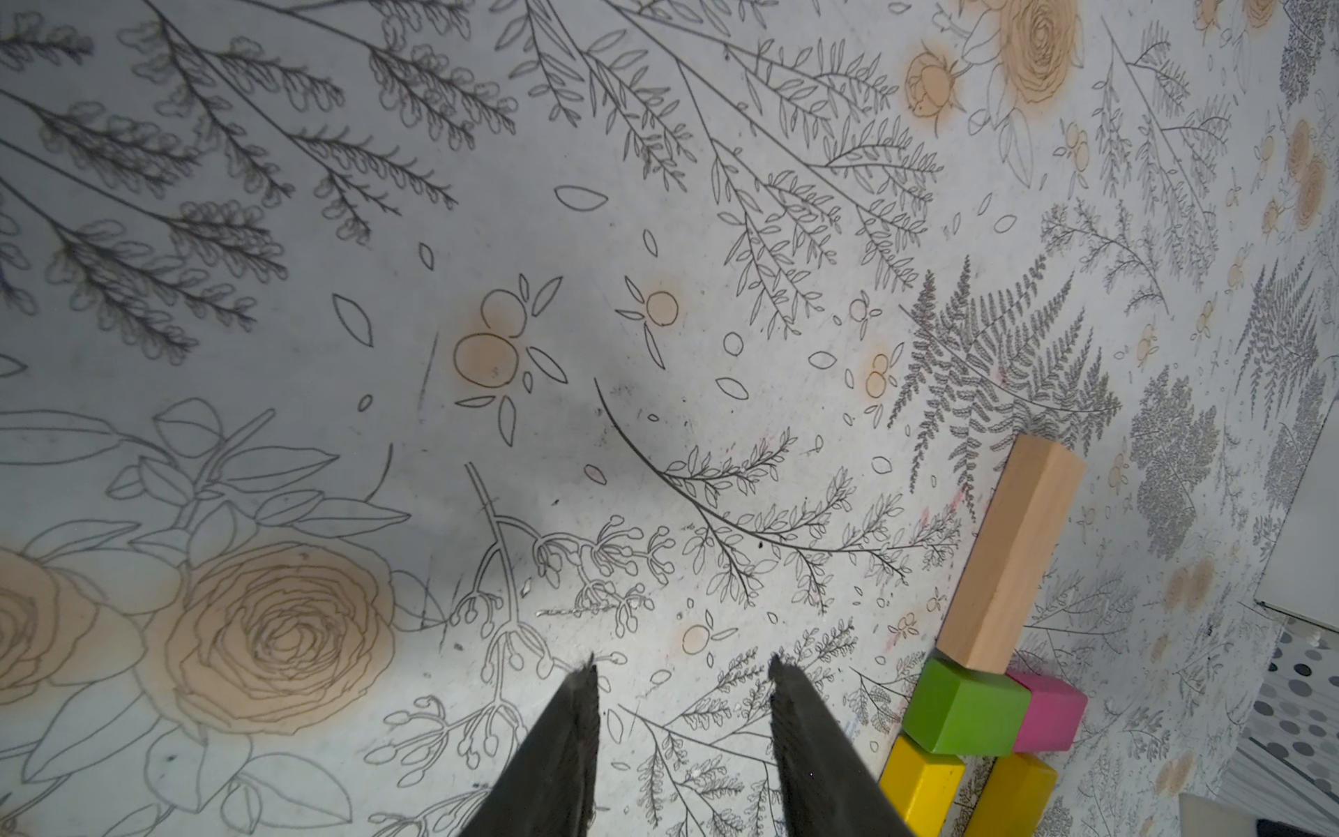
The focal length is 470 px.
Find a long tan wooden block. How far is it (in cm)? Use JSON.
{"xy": [1043, 472], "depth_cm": 17.8}
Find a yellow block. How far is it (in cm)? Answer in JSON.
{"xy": [923, 777], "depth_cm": 18.4}
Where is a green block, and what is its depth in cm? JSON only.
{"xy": [964, 716], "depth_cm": 18.5}
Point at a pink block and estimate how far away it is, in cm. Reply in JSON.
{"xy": [1057, 704], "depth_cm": 22.2}
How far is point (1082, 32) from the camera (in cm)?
16.4
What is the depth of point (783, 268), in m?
0.13
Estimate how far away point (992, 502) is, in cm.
18.9
